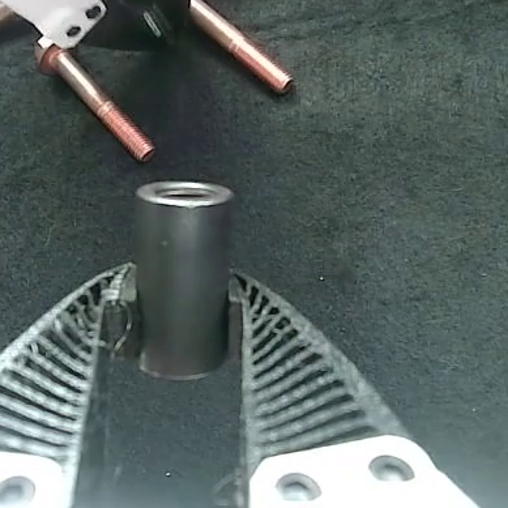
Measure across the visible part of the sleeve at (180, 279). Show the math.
Actual size ≈ 1.9 cm
Opposite edges: (136, 279), (228, 281)
Size in the image = √((228 − 136)² + (281 − 279)²) = 92 px
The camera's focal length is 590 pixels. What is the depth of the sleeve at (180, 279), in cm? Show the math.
Depth = focal length × actual size ÷ size in the image = 590 × 1.9 ÷ 92 = 12.2 cm
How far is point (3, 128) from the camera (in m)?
0.29
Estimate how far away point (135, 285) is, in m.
0.12
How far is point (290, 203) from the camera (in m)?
0.24
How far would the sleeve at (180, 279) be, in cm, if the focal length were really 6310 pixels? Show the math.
Depth = focal length × actual size ÷ size in the image = 6310 × 1.9 ÷ 92 = 130.3 cm
